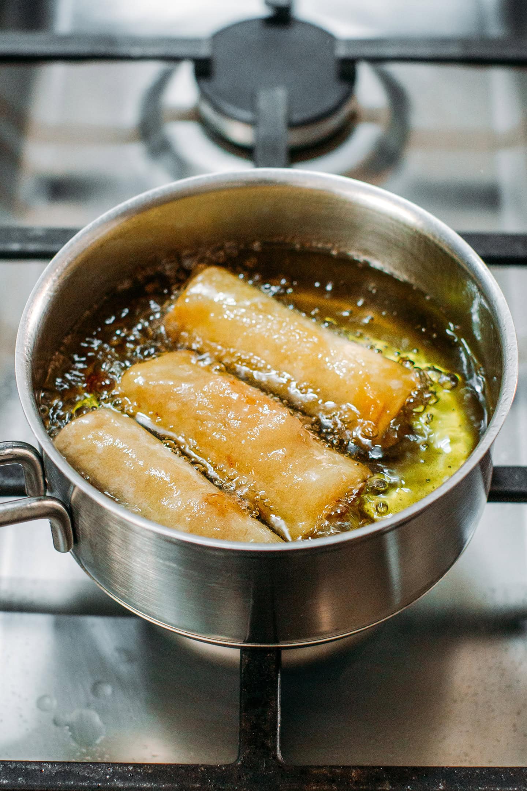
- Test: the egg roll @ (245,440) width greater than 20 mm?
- Yes.
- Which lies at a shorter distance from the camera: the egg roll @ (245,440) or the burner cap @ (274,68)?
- The egg roll.
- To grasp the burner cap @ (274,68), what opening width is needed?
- 72 mm.
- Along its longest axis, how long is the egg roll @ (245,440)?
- 94 mm.
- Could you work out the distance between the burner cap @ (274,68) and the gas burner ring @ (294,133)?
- 33 mm.
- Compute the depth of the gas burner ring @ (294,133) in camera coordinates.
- 555 mm.
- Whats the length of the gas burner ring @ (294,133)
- 64 mm.
